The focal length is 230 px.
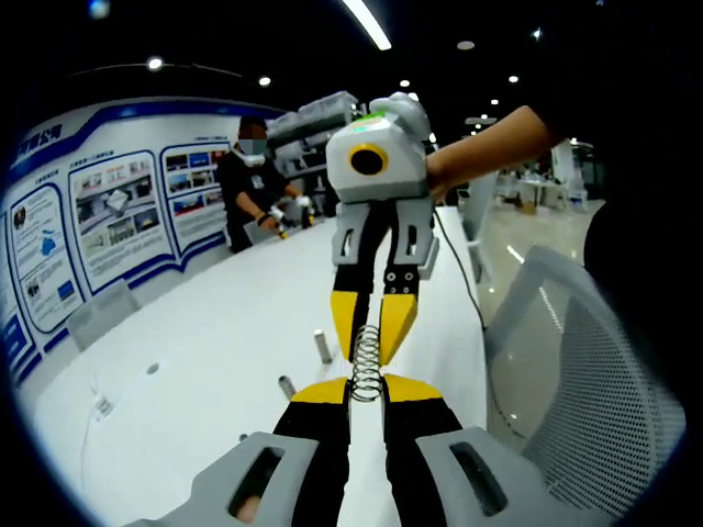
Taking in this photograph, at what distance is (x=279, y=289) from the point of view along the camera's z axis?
63.4 cm

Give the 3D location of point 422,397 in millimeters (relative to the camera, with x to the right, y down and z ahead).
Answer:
(26, 52, 81)

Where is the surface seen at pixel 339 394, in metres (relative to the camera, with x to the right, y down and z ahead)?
(-0.008, 0.053, 0.088)

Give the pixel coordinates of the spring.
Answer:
(365, 360)

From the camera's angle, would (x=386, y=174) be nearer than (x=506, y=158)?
Yes

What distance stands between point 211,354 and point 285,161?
8.201 ft

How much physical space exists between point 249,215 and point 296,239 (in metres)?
0.369

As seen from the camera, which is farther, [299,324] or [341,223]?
[299,324]

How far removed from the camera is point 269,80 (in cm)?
199.0

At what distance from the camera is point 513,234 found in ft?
10.042

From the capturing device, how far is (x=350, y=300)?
0.155 metres

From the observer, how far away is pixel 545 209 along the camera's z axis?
13.604ft

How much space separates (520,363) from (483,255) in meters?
0.827

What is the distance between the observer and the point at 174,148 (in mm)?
1525

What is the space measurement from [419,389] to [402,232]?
11.2 centimetres

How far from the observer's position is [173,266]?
1696 millimetres

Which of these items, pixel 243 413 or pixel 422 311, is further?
pixel 422 311

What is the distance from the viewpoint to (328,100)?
1966 mm
